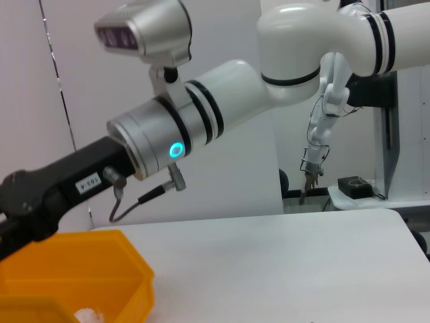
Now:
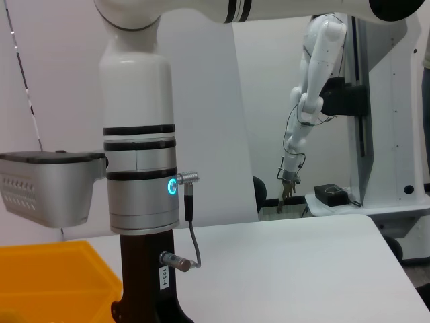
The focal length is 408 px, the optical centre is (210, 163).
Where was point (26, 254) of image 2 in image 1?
[62, 241]
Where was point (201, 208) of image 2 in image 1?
[225, 199]
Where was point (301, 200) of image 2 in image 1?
[323, 191]
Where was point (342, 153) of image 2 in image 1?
[367, 144]
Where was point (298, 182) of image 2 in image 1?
[321, 174]
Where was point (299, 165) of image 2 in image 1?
[323, 157]
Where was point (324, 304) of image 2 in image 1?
[349, 298]
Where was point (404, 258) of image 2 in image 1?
[427, 252]
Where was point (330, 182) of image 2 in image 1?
[354, 174]
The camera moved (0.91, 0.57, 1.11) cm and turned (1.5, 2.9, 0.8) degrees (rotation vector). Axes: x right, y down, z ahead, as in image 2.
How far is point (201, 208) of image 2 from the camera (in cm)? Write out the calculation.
Match in image 1: (225, 199)
Lens distortion: small
With the camera's turn undone = (225, 199) rotated by (-1.5, -2.9, -0.8) degrees = (205, 210)
Disparity in x = 205 - 201 = 4 px, too small to triangulate
Estimated depth: about 80.6 cm
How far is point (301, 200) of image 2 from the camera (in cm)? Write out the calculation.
Match in image 1: (323, 191)
Lens distortion: small
With the camera's turn undone = (323, 191) rotated by (-1.5, -2.9, -0.8) degrees = (302, 200)
Disparity in x = 302 - 301 = 1 px, too small to triangulate
Estimated depth: about 273.0 cm
